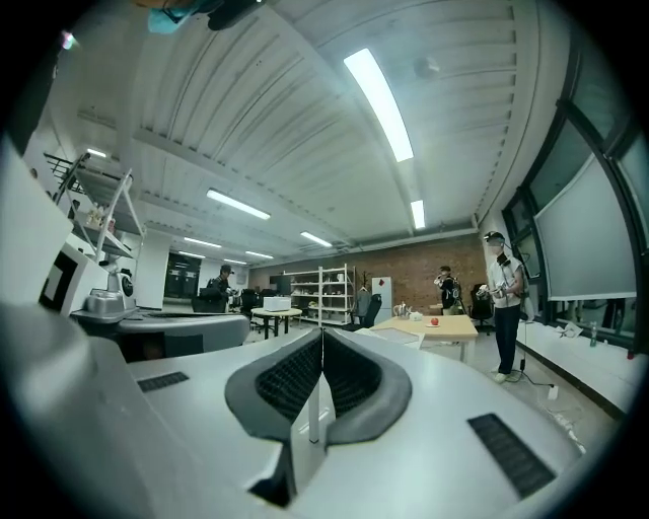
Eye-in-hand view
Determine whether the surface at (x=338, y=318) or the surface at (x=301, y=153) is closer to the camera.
the surface at (x=301, y=153)
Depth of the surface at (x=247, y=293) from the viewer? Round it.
4.2 m
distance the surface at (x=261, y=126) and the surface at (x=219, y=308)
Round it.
2.4 m
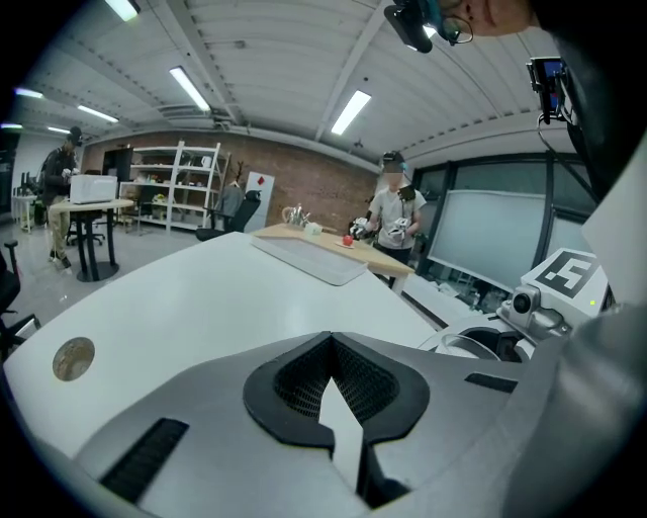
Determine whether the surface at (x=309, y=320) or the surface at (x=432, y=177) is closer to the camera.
the surface at (x=309, y=320)
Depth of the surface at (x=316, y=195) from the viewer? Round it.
3.7 m
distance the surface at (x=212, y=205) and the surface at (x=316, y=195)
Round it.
2.5 m
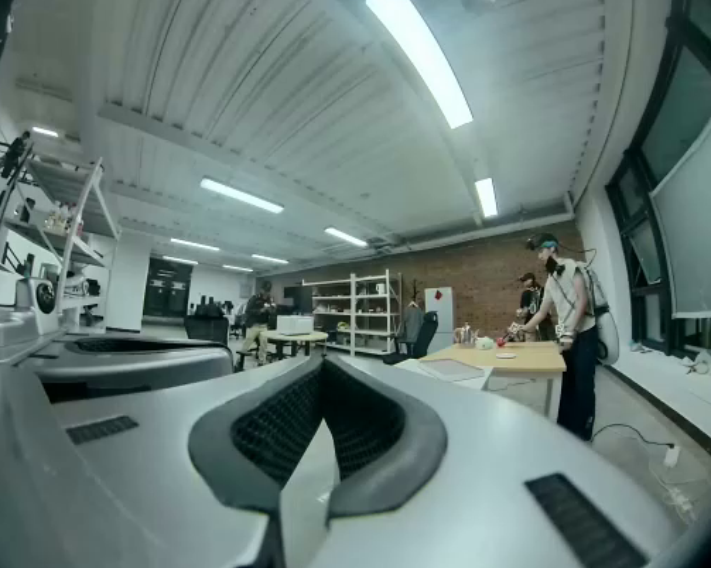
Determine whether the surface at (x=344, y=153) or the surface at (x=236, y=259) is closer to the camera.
the surface at (x=344, y=153)
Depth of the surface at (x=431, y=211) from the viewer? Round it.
3.7 m
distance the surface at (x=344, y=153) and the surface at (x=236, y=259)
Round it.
5.0 m
